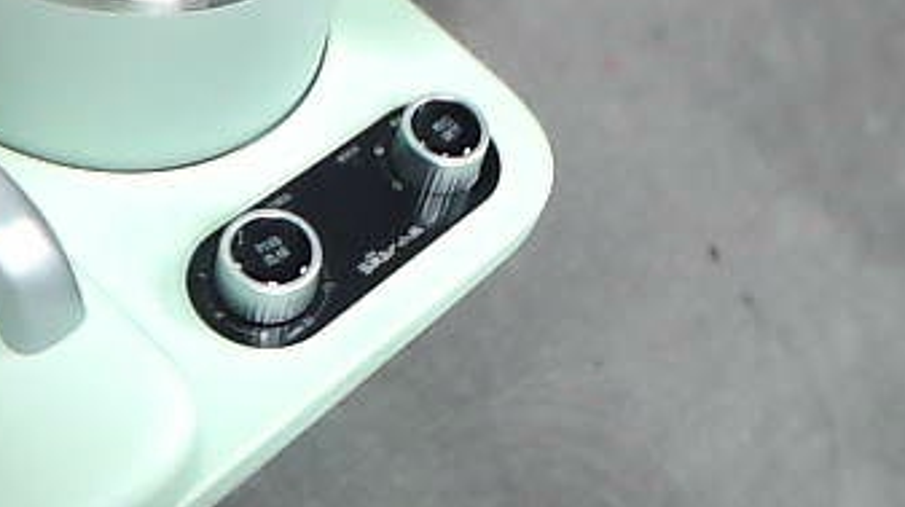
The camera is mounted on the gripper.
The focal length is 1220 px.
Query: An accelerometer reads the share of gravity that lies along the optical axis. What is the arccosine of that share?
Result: Roughly 34 degrees
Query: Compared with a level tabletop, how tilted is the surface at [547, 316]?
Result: Roughly 0 degrees
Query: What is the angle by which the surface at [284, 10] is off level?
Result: Roughly 89 degrees
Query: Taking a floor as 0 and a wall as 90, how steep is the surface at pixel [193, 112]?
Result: Roughly 90 degrees
